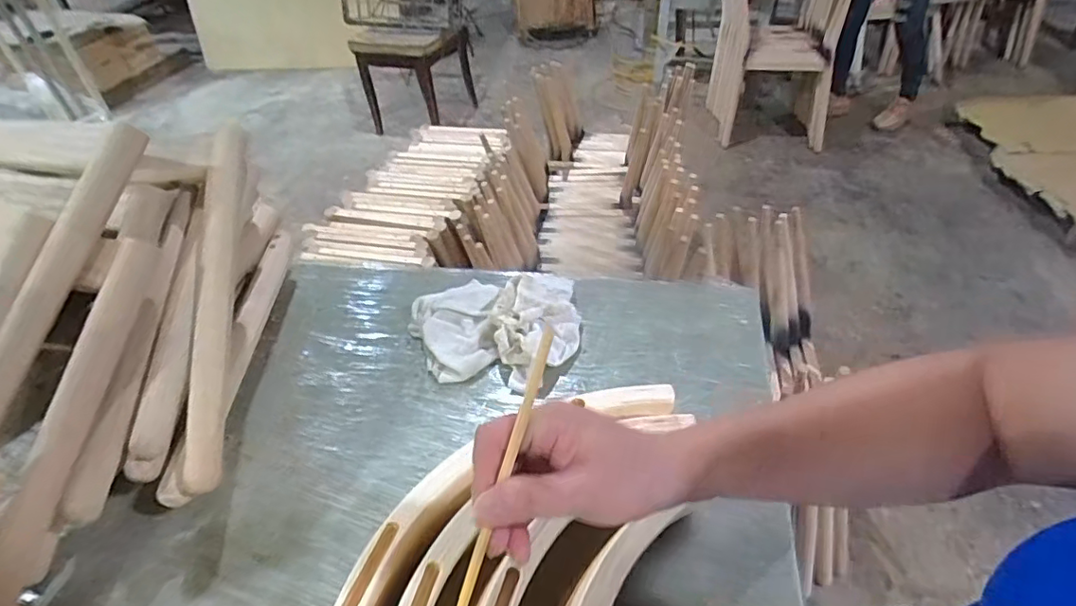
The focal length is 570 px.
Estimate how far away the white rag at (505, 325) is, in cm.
75.4
